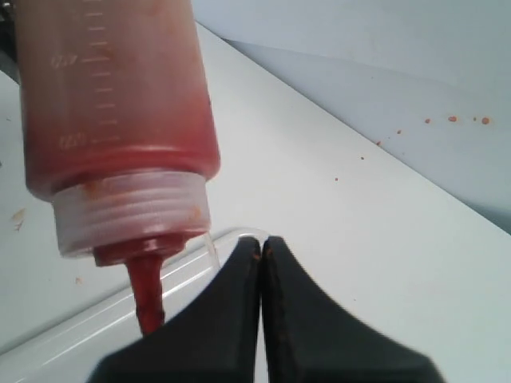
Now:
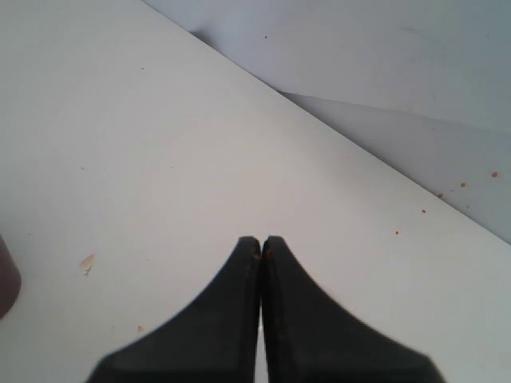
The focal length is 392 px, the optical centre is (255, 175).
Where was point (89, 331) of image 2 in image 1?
[23, 285]
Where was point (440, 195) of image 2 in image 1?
[378, 143]
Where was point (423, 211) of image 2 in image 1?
[362, 158]
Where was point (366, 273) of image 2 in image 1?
[306, 217]
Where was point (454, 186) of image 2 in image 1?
[391, 133]
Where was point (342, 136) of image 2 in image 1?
[286, 85]
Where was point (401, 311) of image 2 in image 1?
[337, 251]
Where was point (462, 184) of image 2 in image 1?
[398, 131]
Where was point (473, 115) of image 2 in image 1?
[409, 62]
